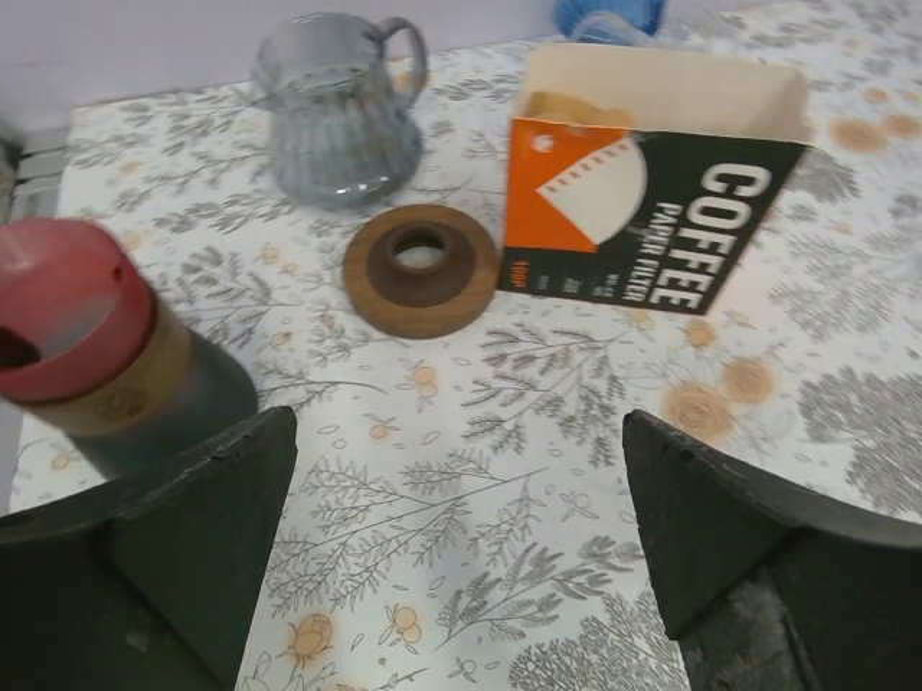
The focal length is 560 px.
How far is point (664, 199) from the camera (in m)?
0.280
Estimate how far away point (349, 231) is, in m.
0.388
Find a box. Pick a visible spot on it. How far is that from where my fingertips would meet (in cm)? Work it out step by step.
Where the fingertips would meet: pixel (455, 423), depth ~ 14.9 cm
Box: pixel (651, 157), depth ~ 25.9 cm
Ahead = object depth - fingertip depth = 25.9 - 14.9 = 11.0 cm
Right of the fingertips ~ 8.9 cm
Down from the fingertips ~ -10.9 cm
Distance = sqrt(ahead**2 + right**2 + down**2) = sqrt(11.0**2 + 8.9**2 + (-10.9)**2) = 17.9 cm
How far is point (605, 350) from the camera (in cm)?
34.0
